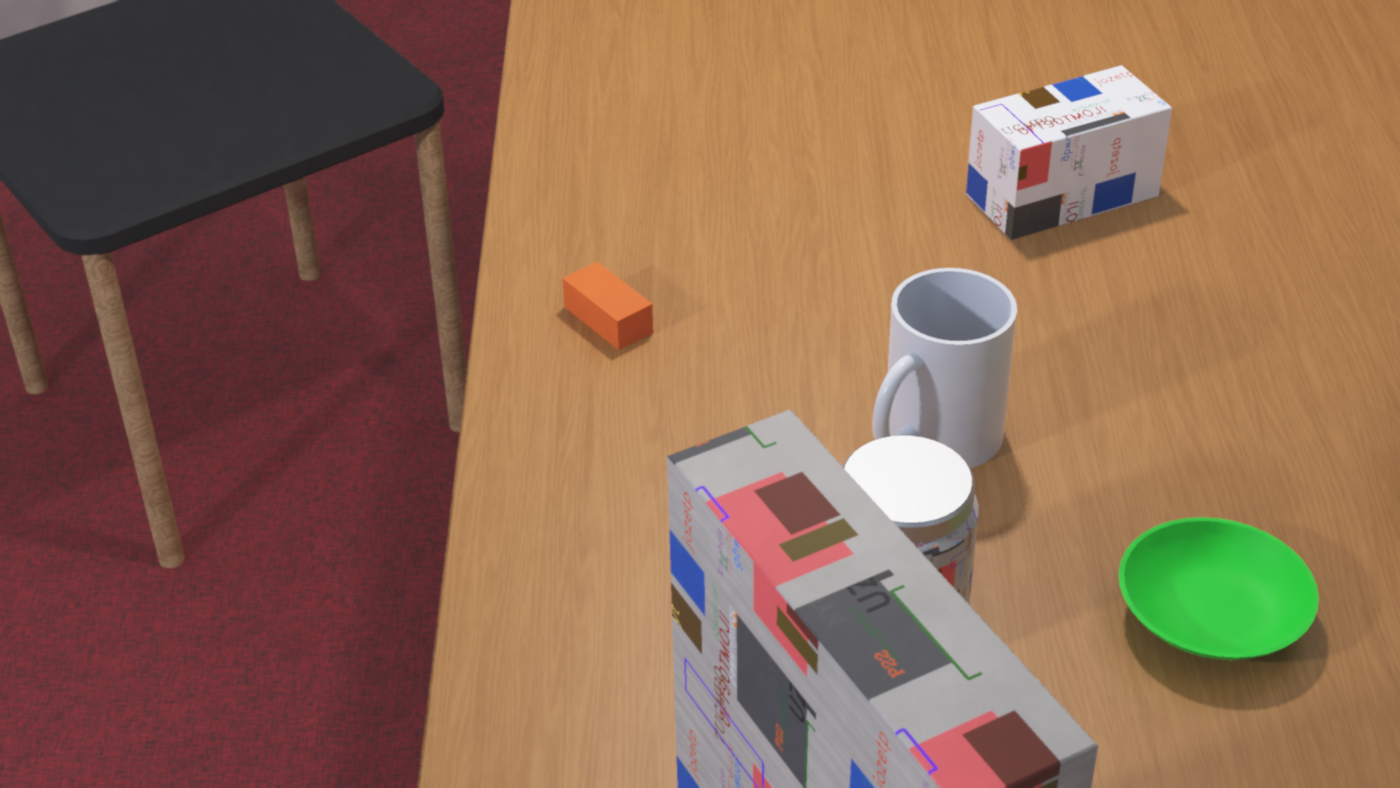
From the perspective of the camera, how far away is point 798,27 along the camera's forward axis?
1688 millimetres

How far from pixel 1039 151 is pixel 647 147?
30.3 cm

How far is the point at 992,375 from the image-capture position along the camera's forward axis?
4.063ft

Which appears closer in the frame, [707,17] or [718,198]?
[718,198]

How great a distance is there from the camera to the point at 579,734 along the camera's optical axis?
112.2cm

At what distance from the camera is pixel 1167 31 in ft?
5.496

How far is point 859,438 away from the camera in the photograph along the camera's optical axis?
51.29 inches

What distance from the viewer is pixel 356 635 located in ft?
7.380

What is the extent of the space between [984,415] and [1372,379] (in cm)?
27.4

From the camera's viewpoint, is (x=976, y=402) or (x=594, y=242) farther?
(x=594, y=242)

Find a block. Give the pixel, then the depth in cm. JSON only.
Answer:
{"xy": [608, 305], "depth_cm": 137.0}

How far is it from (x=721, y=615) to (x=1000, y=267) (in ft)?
2.214

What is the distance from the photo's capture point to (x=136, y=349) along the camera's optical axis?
2.632 meters

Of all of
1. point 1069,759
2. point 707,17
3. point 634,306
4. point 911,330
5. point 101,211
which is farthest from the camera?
point 101,211

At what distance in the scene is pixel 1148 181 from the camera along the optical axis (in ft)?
4.871

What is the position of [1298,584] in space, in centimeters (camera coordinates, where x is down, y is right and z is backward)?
(10.7, 33.8, -117.7)

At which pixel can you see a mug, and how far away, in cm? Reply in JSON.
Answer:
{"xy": [949, 373], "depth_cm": 122.8}

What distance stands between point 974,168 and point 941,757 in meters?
0.843

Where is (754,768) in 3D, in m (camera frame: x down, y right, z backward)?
(0.151, 0.022, -0.840)
